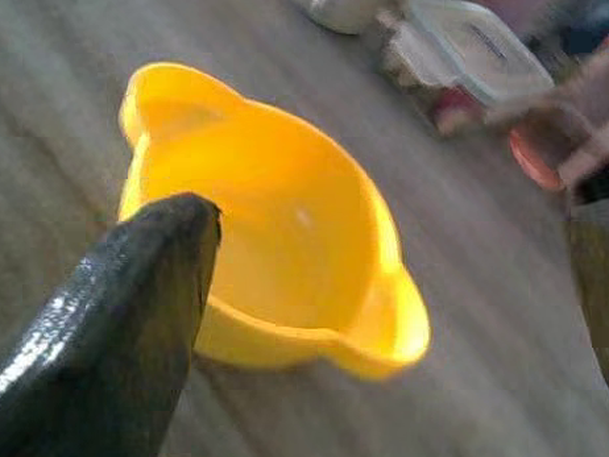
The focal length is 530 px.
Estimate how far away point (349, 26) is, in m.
0.40
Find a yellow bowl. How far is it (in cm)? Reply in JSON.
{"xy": [268, 227], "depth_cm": 23.5}
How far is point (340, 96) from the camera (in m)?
0.37
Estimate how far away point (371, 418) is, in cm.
22.3
